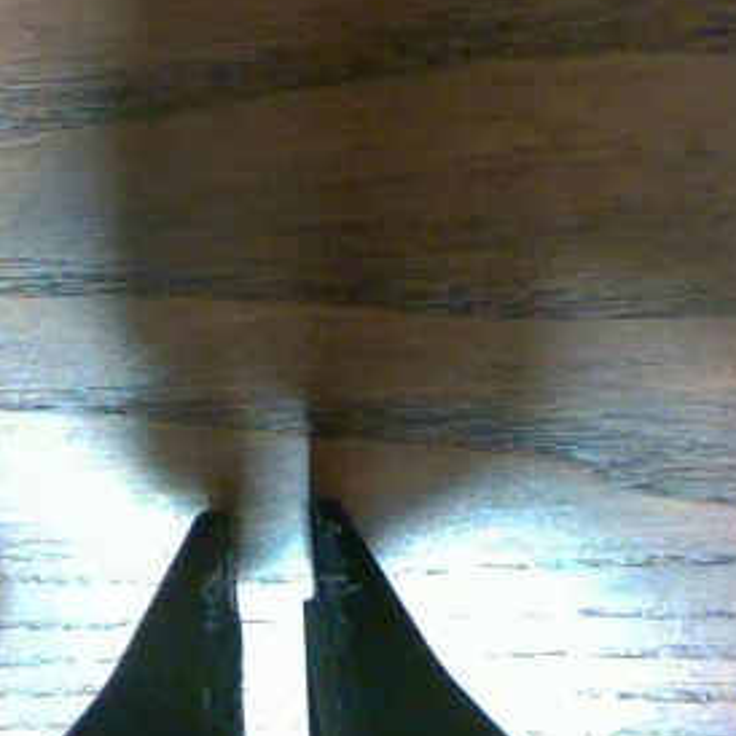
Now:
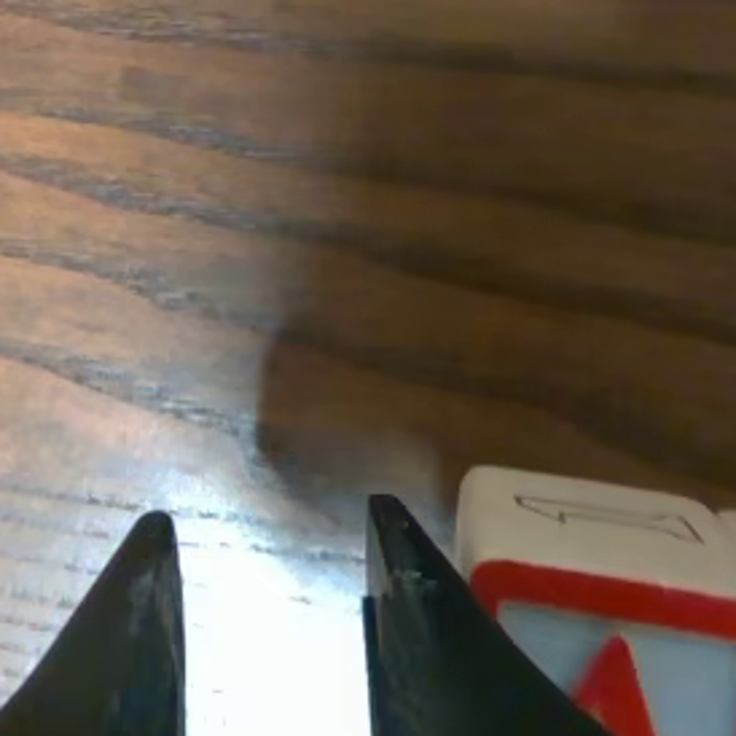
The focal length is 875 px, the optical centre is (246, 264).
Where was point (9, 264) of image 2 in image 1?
out of view
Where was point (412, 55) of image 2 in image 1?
out of view
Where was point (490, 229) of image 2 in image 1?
out of view
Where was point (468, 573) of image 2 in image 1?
on the gripper
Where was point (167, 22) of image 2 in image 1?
out of view
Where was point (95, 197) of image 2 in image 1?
out of view
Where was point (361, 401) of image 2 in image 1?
out of view
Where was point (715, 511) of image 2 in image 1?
out of view
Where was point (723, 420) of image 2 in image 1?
out of view
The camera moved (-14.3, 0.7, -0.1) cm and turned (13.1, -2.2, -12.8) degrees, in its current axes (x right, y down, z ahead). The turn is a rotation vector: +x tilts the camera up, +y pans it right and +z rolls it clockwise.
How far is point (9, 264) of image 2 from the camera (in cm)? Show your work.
Same point in image 1: out of view, so can't triangulate
Depth ≈ 12.6 cm
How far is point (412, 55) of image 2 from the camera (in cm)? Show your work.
Same point in image 1: out of view, so can't triangulate
Depth ≈ 11.2 cm
